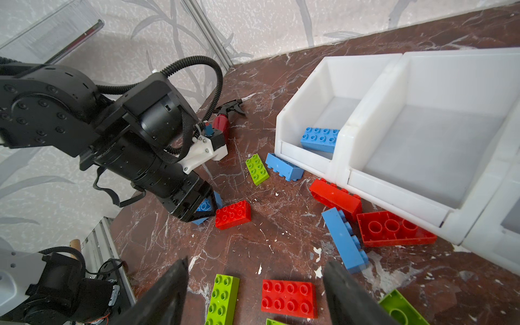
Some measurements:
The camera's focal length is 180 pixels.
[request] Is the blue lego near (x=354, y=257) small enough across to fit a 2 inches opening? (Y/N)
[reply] Y
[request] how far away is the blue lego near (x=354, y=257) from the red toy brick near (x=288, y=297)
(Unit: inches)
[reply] 3.5 inches
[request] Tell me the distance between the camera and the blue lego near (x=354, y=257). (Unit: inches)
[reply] 7.6 inches
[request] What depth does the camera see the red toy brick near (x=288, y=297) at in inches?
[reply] 8.5 inches
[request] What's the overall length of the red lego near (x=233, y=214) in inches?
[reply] 2.7 inches
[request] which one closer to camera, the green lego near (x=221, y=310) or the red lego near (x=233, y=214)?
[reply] The green lego
